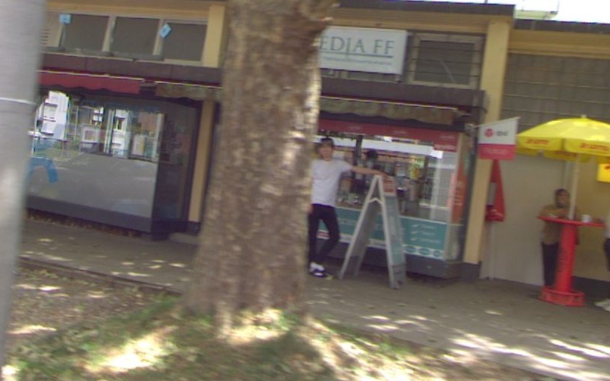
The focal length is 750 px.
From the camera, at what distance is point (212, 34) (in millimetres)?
12465

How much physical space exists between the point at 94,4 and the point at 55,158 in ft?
9.44

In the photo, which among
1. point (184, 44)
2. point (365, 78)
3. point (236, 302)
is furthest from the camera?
point (184, 44)

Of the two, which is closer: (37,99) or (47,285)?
(37,99)

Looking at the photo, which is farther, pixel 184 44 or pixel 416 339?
pixel 184 44

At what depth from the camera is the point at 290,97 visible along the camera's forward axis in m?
5.29

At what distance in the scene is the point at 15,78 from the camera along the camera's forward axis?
2848 mm

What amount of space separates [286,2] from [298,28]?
186 mm

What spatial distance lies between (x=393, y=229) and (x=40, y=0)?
7.82m

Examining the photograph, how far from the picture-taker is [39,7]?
115 inches

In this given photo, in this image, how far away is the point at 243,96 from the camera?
5257 millimetres

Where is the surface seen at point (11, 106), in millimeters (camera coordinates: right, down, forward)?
(-1165, -320, 2870)

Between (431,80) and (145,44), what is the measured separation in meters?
5.05

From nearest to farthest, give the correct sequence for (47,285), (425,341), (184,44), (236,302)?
(236,302)
(425,341)
(47,285)
(184,44)

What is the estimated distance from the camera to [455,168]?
10343 mm

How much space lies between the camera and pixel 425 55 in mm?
11768

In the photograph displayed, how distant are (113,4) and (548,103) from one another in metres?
7.52

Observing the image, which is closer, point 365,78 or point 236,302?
point 236,302

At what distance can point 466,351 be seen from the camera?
22.2ft

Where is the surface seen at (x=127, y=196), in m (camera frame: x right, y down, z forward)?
(-2.88, 0.09, 11.84)

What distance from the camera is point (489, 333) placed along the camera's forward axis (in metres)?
7.76

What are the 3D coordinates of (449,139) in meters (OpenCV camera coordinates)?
(1.96, -0.67, 10.47)

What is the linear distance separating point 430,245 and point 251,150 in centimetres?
575
